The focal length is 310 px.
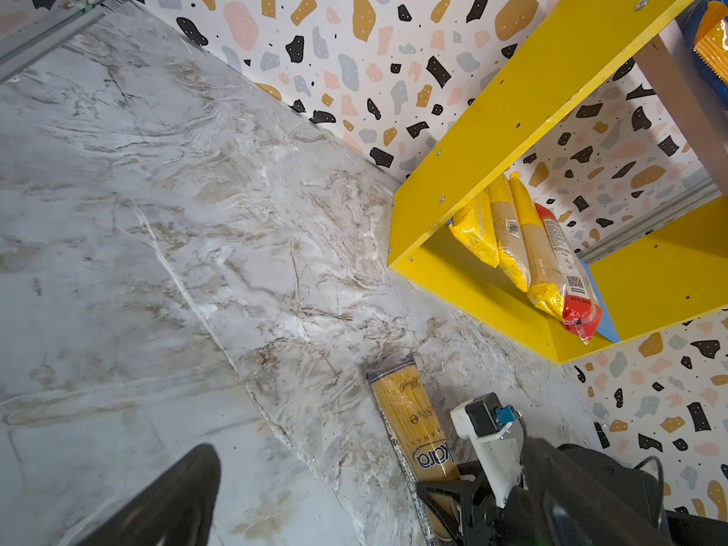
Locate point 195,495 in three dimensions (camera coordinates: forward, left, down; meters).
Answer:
(0.081, 0.045, 0.056)

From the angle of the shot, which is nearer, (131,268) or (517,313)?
(131,268)

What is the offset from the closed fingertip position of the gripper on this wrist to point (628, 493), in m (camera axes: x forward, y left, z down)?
(0.107, -0.179, 0.086)

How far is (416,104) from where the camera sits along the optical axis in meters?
0.634

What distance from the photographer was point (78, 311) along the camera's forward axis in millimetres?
282

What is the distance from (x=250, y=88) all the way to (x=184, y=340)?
1.495ft

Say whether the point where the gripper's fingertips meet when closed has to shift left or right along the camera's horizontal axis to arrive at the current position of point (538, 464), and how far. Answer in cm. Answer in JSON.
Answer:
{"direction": "right", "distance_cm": 4.6}

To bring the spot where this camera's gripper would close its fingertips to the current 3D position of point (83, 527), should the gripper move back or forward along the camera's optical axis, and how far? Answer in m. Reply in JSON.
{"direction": "forward", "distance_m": 0.128}

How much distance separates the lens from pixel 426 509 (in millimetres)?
350

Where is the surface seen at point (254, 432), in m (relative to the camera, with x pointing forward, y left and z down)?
(0.306, 0.110, 0.150)

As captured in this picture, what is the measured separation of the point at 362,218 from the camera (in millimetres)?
573

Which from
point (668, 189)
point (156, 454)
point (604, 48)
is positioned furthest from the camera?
point (668, 189)

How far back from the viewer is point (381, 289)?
0.509m

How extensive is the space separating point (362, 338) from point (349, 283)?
0.084 meters

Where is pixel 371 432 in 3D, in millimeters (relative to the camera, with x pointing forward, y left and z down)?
(373, -10, 186)

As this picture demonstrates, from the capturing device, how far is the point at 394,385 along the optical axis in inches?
14.63

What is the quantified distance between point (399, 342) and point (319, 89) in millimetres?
481

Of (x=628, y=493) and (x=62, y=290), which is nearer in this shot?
(x=628, y=493)

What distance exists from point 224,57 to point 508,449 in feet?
2.378

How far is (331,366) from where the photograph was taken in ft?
1.274

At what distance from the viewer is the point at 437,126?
663 millimetres

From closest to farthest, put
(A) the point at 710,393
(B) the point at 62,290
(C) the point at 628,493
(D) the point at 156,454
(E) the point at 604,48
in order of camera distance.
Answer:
(C) the point at 628,493
(D) the point at 156,454
(B) the point at 62,290
(E) the point at 604,48
(A) the point at 710,393

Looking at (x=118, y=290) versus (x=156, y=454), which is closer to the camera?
(x=156, y=454)

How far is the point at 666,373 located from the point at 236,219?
0.938 m

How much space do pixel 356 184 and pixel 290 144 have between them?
136mm

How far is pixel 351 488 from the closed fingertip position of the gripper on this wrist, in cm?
28.9

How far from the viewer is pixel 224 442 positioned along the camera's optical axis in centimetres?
28.8
